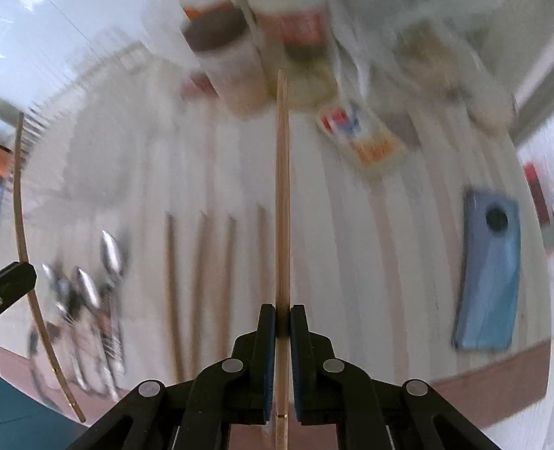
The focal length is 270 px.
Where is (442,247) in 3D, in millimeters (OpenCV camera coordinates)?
(156, 19, 220)

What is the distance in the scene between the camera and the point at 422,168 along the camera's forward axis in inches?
9.52

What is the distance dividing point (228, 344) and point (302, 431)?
111 millimetres

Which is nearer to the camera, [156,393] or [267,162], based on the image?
[156,393]

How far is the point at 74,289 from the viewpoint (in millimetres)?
278

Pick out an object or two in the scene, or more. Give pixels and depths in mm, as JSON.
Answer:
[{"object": "blue phone", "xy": [486, 275], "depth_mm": 199}]

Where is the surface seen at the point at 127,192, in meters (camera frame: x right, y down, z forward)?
(-0.184, -0.043, 0.296)

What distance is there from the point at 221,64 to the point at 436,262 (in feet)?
0.855

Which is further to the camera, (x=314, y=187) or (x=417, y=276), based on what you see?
(x=314, y=187)

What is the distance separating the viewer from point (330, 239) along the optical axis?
24.1cm

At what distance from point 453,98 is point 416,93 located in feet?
0.147

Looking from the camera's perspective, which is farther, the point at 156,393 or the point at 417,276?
the point at 417,276

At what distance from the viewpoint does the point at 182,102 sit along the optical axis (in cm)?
31.4

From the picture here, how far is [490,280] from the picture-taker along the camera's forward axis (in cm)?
19.6

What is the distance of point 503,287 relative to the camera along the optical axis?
192 mm

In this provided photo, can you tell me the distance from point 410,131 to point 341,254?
153mm

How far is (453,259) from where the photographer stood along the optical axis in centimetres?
21.5

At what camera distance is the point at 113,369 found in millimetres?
243
